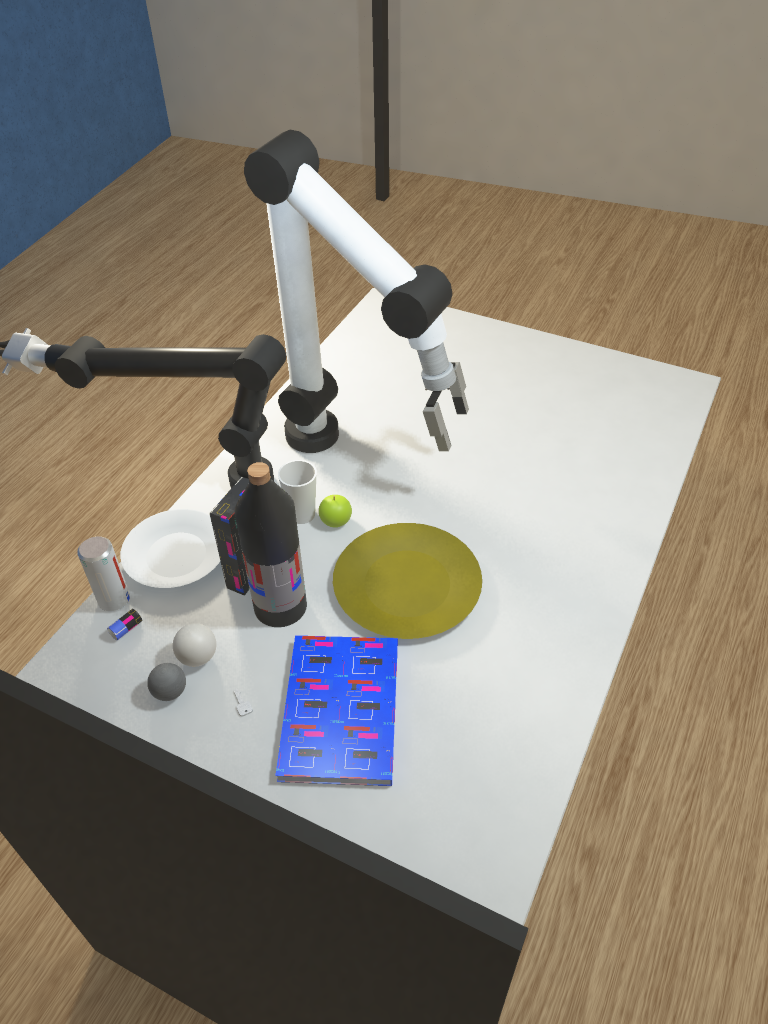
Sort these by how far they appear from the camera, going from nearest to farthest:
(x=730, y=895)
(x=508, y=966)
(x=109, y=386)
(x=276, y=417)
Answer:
1. (x=508, y=966)
2. (x=276, y=417)
3. (x=730, y=895)
4. (x=109, y=386)

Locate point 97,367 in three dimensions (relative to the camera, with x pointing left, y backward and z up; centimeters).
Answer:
(49.3, -147.3, 24.9)

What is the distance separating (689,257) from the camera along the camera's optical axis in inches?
153.22

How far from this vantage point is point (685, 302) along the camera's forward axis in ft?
11.937

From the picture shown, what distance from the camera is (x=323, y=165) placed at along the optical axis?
15.068 ft

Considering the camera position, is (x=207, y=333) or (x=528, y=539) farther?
(x=207, y=333)

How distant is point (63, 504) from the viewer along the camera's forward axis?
284.9 cm

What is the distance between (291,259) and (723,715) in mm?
1669

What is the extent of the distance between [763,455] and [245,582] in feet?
7.264

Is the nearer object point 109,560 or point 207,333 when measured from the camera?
point 109,560

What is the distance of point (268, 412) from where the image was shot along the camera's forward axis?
1768 millimetres

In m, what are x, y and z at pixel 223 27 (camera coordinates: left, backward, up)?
(0.815, -4.343, 2.459)

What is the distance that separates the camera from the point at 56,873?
1465 mm

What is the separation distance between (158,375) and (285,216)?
0.342 metres

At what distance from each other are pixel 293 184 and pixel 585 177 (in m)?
3.349

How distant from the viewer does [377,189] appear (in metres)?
4.268

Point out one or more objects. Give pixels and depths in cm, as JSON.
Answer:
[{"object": "battery", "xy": [124, 624], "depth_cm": 136.9}, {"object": "cup", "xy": [303, 492], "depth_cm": 148.1}]

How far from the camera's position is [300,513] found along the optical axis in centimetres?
152.4
